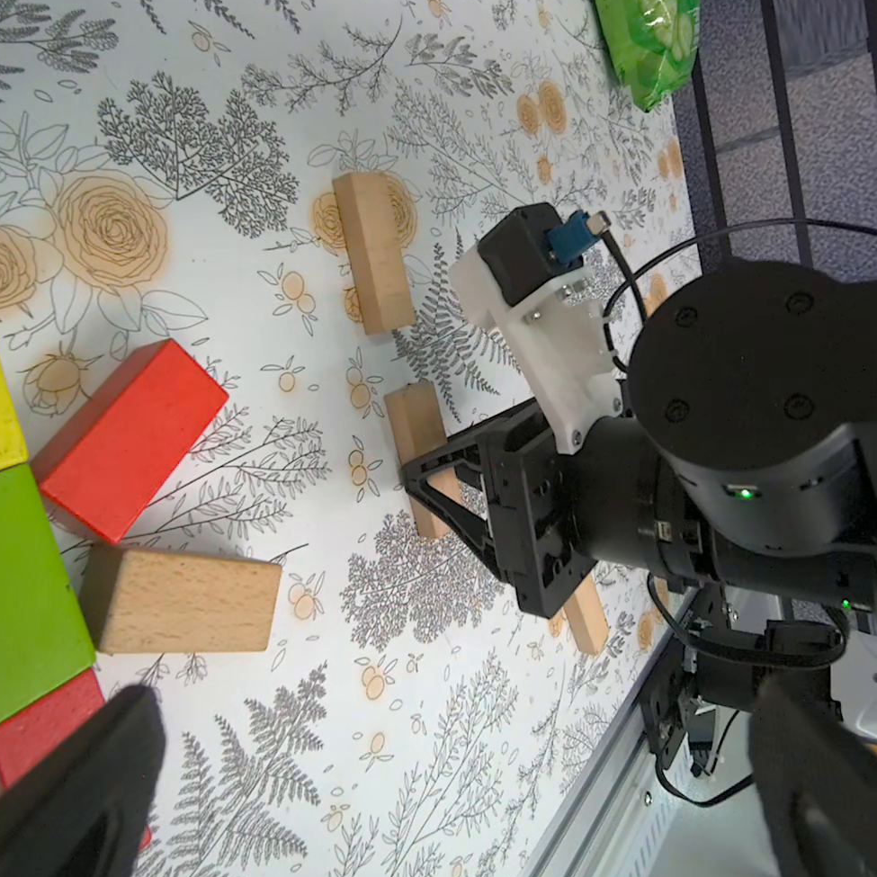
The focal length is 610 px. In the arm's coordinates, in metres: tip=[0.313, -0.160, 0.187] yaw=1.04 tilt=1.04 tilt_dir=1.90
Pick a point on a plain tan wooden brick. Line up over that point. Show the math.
Plain tan wooden brick: at (159, 601)
Spot straight below the gripper: (107, 622)
Offset right in the image ≈ 0.016 m
Offset up in the image ≈ 0.005 m
Image right, in the arm's axes = (cos(yaw), sin(yaw)) = (cos(1.04), sin(1.04)) = (0.506, 0.862)
Image up, in the arm's axes = (-sin(yaw), cos(yaw)) = (-0.862, 0.506)
Move = offset right * image right + offset up * image up = 0.016 * (0.506, 0.862) + 0.005 * (-0.862, 0.506) = (0.004, 0.016) m
Goal = tip + move = (0.313, -0.160) + (0.004, 0.016) = (0.317, -0.144) m
Length of the move = sqrt(0.004^2 + 0.016^2) = 0.016 m
Lined up to begin with (within 0.02 m)? 0.016 < 0.02, so yes
